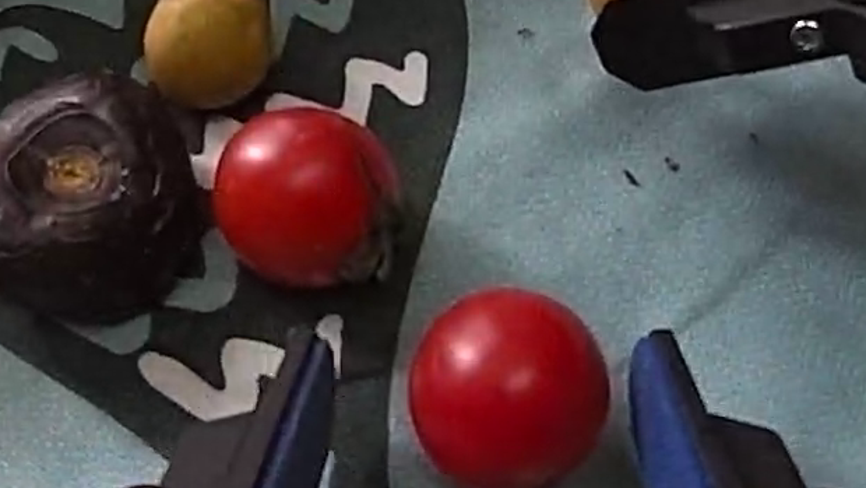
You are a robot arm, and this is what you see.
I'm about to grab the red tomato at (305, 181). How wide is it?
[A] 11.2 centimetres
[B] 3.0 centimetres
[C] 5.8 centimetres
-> B
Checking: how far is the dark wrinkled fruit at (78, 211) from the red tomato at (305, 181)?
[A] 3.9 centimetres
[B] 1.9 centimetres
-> A
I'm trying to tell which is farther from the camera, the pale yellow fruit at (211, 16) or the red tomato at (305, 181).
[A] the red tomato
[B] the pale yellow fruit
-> B
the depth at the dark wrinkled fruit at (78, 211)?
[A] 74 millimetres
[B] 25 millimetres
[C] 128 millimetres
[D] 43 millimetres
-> C
